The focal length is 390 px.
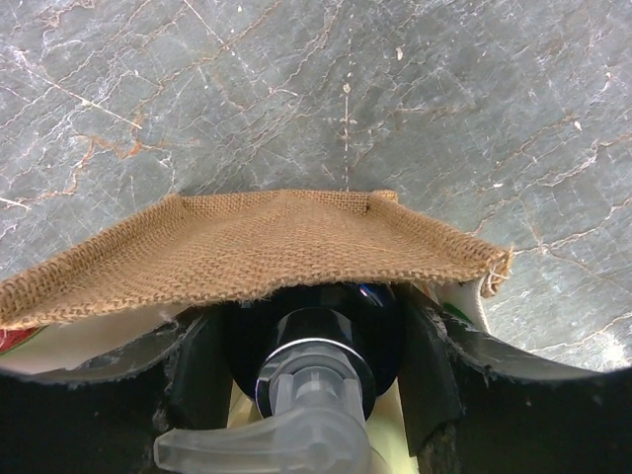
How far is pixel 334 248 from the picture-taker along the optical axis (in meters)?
0.115

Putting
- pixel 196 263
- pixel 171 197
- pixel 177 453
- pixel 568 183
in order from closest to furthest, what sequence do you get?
pixel 177 453
pixel 196 263
pixel 171 197
pixel 568 183

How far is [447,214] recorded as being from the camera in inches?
9.57

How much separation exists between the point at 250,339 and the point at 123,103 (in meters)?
0.188

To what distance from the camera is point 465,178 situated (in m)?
0.239

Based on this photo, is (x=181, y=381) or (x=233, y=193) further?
(x=233, y=193)

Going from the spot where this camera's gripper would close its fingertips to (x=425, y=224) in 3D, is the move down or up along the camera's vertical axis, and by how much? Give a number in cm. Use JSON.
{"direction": "up", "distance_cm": 2.3}

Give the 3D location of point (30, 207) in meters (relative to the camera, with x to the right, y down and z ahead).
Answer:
(-0.184, -0.018, 0.240)

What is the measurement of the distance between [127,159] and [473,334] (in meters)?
0.223

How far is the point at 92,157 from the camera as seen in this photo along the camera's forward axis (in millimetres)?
234

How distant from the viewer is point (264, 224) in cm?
16.7

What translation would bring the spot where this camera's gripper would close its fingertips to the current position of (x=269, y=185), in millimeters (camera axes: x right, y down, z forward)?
(-30, -51, 90)

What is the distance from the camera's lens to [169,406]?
72mm

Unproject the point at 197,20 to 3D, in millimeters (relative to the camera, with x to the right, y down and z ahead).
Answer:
(-72, -125, 221)

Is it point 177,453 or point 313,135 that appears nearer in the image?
point 177,453

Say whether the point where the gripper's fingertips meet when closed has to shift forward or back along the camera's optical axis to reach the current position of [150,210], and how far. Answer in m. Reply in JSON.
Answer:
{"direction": "forward", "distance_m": 0.039}

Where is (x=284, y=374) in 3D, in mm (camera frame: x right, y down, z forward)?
(-8, 31, 86)

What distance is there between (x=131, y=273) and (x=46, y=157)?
0.544 ft

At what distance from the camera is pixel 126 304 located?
0.094m

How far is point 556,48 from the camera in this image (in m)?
0.226

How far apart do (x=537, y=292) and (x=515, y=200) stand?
64 mm

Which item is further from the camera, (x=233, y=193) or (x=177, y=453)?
(x=233, y=193)

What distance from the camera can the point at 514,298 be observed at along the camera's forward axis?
0.833 feet

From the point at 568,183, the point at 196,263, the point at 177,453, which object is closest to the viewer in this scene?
the point at 177,453

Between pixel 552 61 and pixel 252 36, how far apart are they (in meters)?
0.179

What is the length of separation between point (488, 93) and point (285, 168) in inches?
5.13

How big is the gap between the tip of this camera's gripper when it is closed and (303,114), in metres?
0.124
